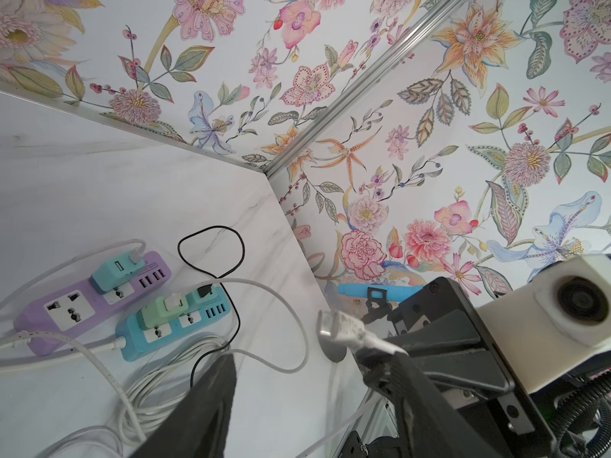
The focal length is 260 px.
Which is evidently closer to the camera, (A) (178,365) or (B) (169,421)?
(B) (169,421)

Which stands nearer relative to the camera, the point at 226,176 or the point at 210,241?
the point at 210,241

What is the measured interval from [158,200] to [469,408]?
537mm

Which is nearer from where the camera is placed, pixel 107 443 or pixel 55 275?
pixel 107 443

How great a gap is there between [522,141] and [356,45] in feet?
1.57

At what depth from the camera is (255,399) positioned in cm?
44.3

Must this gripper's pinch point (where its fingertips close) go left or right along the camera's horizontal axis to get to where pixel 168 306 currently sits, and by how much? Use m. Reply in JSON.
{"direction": "left", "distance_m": 0.171}

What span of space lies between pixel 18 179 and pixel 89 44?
0.763 ft

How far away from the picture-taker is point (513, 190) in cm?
61.5

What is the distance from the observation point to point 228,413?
0.09 meters

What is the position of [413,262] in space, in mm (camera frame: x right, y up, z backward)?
(310, -88, -727)

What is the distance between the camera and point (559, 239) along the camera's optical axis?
0.57 metres

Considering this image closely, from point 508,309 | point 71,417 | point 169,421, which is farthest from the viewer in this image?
point 71,417

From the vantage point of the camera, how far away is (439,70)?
701mm

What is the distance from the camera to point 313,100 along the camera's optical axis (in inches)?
30.88

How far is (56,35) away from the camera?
0.40 meters

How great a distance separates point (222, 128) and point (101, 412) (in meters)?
0.61

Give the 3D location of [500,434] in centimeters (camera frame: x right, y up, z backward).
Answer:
(11.1, -10.9, -14.5)

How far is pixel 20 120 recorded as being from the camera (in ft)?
1.27

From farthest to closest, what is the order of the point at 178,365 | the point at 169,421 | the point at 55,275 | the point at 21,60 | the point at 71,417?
the point at 21,60 → the point at 178,365 → the point at 55,275 → the point at 71,417 → the point at 169,421

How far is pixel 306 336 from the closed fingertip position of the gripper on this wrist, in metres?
0.56

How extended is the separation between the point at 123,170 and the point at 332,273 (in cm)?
61.0

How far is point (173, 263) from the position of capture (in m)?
0.46

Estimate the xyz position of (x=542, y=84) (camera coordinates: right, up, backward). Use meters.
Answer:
(0.569, 0.325, -0.588)

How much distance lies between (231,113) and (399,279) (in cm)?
63.5

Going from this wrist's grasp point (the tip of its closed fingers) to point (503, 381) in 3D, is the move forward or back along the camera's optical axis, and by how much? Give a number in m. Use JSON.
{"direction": "forward", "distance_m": 0.041}

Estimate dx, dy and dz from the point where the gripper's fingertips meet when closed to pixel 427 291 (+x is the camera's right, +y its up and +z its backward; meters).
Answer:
(0.086, 0.006, -0.090)
